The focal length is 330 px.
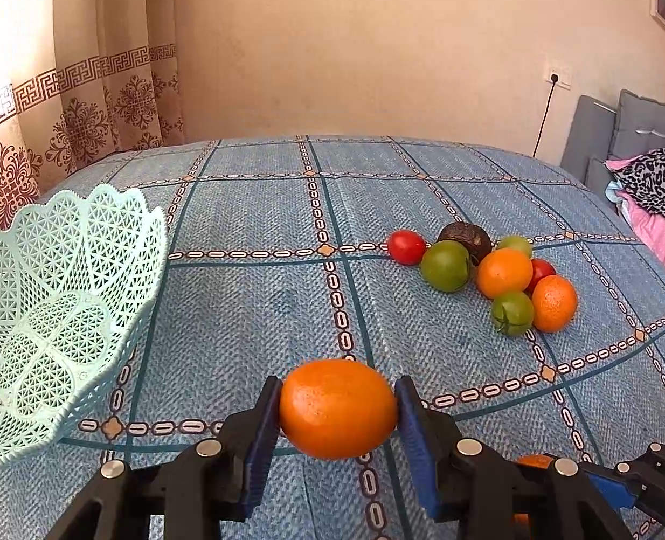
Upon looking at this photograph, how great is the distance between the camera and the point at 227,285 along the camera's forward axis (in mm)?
210

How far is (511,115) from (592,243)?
120.2 cm

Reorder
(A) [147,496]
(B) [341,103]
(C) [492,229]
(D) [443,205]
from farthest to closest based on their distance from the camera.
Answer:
(B) [341,103]
(D) [443,205]
(C) [492,229]
(A) [147,496]

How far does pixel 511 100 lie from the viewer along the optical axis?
3.709ft

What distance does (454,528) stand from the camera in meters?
0.106

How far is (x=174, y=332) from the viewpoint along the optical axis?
0.582 ft

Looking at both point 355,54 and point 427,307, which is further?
point 355,54

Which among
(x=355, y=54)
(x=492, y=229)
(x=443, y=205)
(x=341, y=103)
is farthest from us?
(x=341, y=103)

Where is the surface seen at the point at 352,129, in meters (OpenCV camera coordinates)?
(0.073, -0.539, 1.185)

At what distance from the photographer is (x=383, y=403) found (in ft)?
0.335

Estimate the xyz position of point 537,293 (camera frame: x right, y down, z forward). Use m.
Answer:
(0.137, 0.013, 0.192)

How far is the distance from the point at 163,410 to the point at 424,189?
0.997 feet

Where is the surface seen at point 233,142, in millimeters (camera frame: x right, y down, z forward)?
(-141, -186, 438)

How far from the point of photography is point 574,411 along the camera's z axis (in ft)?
0.492

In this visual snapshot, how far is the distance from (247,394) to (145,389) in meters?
0.057

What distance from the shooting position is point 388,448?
0.138 meters

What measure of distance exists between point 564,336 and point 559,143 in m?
1.573

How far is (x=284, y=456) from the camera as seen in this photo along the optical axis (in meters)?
0.132

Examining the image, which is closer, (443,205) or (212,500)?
(212,500)

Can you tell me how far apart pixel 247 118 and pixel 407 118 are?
0.602 m

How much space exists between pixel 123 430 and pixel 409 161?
401 mm

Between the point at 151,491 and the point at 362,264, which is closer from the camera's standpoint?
the point at 151,491

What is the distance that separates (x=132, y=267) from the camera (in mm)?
188
